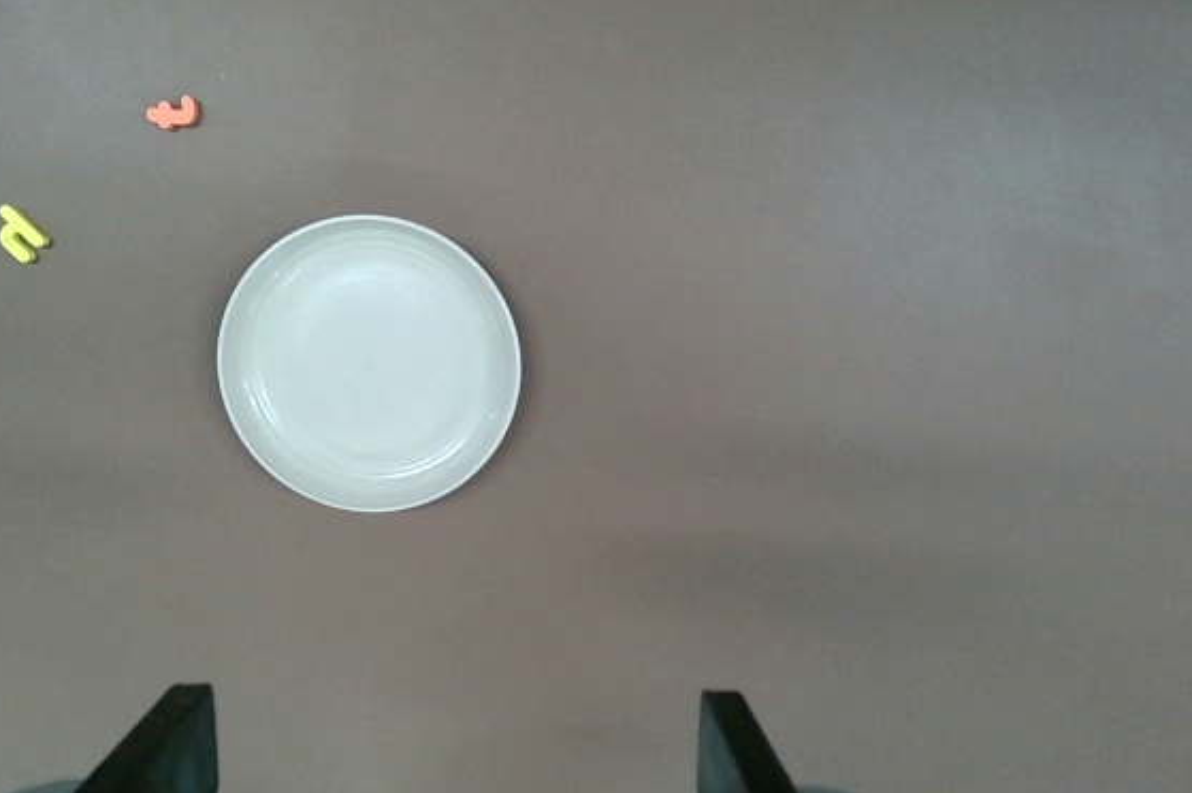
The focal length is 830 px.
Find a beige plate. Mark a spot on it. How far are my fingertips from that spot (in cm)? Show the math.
Where the fingertips would meet: pixel (464, 708), depth ≈ 16.4 cm
Beige plate: pixel (367, 363), depth ≈ 56.1 cm
Forward = object depth - fingertip depth = 56.1 - 16.4 = 39.7 cm
Right of the fingertips ≈ -9.2 cm
Down from the fingertips ≈ -9.0 cm
Straight-line distance = √(forward² + right² + down²) = √(39.7² + (-9.2)² + (-9.0)²) = 41.7 cm
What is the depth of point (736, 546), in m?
0.599
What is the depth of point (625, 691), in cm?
62.2
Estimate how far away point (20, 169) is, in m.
0.534
